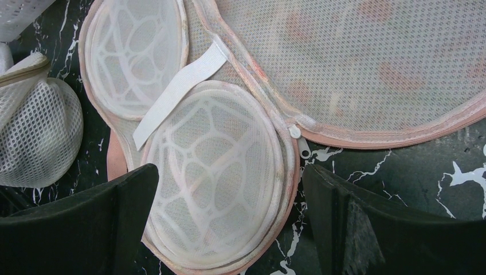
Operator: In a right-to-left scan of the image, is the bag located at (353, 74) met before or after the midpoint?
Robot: before
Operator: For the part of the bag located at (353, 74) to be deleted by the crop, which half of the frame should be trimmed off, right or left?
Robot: right
